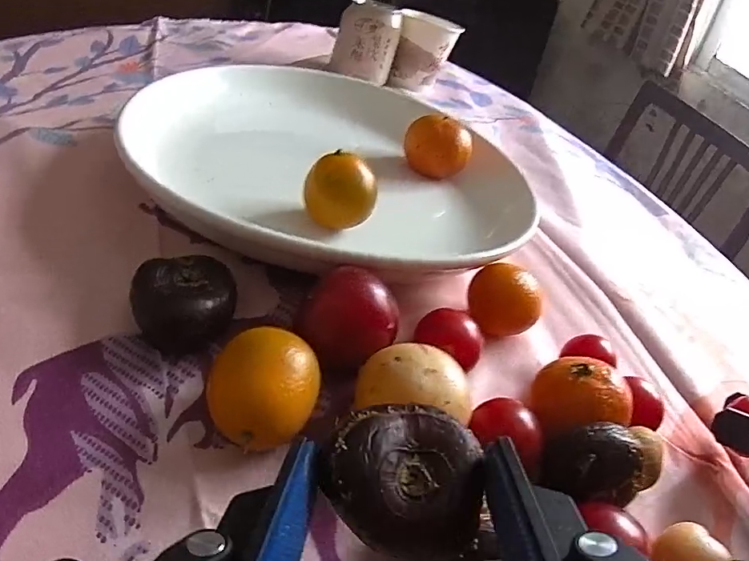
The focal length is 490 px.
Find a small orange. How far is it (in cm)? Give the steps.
Location: (502, 292)
Endpoints: (495, 262), (513, 335)
Apparent size = √((513 − 495)² + (335 − 262)²) = 75 px
Real size ≈ 3.5 cm
Distance = focal length × real size ÷ apparent size = 490 × 3.5 ÷ 75 = 22.9 cm
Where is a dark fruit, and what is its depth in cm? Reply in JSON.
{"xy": [182, 299], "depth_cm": 16.7}
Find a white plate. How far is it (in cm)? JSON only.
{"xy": [222, 144], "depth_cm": 28.3}
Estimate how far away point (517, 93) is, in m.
1.511
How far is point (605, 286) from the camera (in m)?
0.304
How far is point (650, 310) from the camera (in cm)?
30.7
